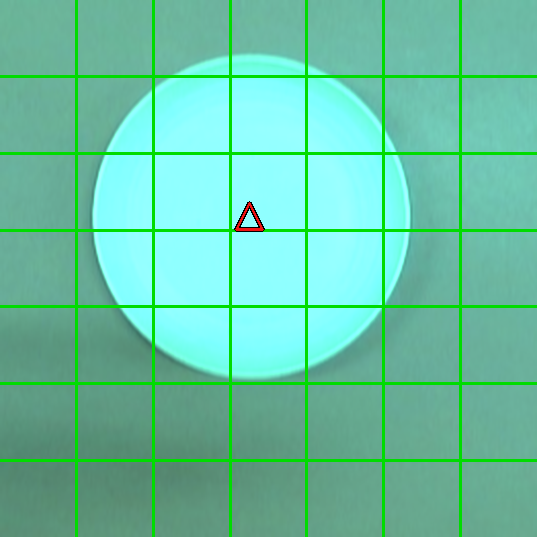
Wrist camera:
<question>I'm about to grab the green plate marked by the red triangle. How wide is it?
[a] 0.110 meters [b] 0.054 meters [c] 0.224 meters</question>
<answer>[c]</answer>
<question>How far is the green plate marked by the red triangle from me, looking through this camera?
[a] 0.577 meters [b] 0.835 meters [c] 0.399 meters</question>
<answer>[a]</answer>
